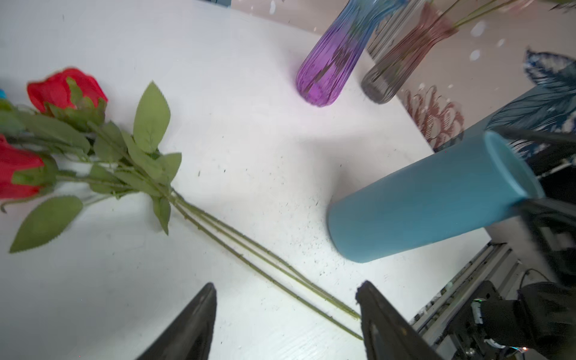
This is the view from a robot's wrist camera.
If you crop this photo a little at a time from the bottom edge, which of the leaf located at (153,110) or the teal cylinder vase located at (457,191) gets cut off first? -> the teal cylinder vase
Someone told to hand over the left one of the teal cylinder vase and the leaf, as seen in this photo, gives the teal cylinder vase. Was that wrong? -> yes
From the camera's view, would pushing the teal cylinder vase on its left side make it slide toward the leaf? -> no
